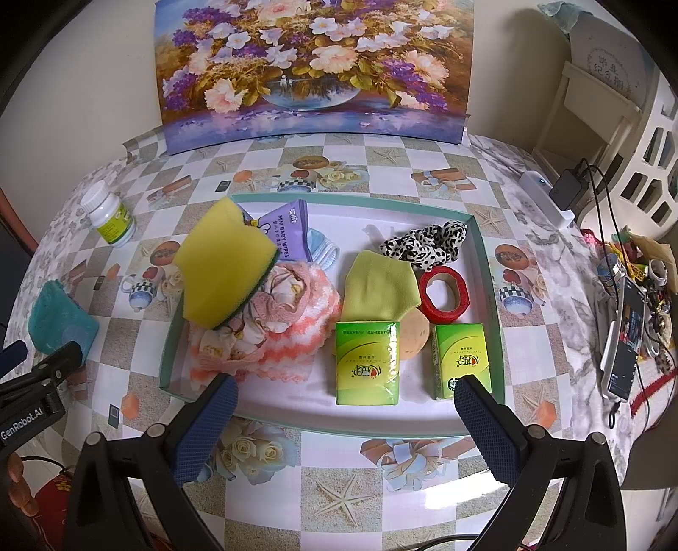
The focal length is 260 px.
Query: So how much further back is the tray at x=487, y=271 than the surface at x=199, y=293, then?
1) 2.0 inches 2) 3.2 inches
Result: 2)
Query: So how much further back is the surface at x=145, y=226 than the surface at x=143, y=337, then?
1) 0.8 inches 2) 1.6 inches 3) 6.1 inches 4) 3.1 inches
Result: 4)
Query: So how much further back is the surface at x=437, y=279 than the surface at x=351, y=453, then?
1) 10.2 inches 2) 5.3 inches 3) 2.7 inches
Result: 3)
